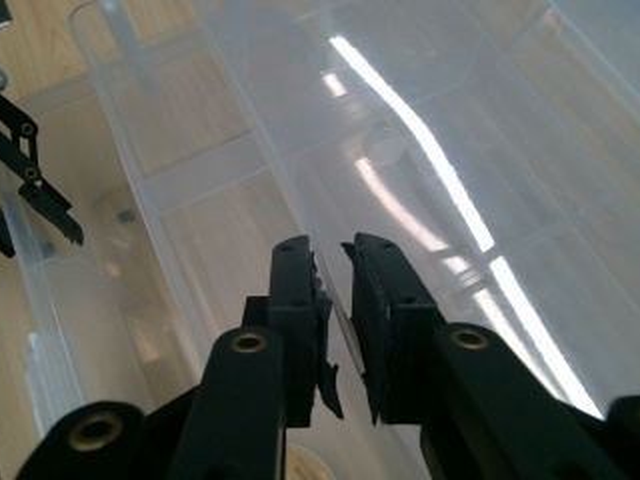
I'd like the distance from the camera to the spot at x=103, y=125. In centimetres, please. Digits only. 34.6
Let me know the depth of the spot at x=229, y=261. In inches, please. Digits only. 12.2
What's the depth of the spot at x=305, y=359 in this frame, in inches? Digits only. 3.0
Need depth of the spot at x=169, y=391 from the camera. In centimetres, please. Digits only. 27.6
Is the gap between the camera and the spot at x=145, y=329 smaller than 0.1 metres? no
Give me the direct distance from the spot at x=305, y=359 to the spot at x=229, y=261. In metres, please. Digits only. 0.242
